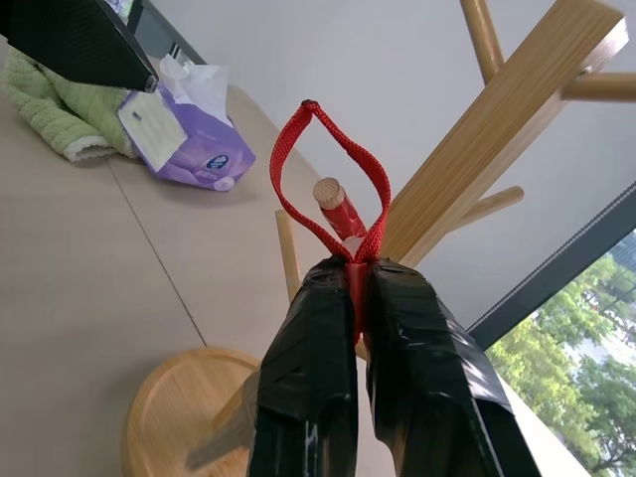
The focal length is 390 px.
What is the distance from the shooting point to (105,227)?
1.108 feet

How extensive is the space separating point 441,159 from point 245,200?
37.2 cm

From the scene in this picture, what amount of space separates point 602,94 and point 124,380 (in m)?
0.29

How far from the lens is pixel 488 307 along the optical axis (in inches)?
26.20

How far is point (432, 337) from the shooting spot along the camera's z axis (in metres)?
0.06

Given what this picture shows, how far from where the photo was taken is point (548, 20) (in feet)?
0.45

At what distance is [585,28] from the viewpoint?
12.8 cm

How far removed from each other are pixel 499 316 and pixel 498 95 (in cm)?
62.1

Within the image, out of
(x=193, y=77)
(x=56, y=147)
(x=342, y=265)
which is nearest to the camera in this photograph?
(x=342, y=265)

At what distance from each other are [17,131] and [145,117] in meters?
0.12

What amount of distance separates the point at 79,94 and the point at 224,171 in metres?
0.15

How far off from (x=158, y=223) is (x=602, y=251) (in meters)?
0.63

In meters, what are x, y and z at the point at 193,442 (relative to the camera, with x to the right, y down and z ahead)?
(-0.072, 0.124, 0.235)

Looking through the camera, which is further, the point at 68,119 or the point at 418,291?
the point at 68,119

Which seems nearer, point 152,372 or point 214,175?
point 152,372

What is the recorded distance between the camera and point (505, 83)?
0.475 ft

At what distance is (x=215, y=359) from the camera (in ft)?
0.94

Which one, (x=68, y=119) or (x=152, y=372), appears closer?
(x=152, y=372)

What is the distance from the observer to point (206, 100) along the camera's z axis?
1.381 ft

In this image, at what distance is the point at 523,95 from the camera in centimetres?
14.2

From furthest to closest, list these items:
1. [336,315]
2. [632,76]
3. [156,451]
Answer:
[156,451]
[632,76]
[336,315]

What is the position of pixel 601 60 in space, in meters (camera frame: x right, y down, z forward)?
(0.099, -0.061, 0.132)

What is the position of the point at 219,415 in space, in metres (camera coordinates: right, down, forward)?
(-0.059, 0.112, 0.246)
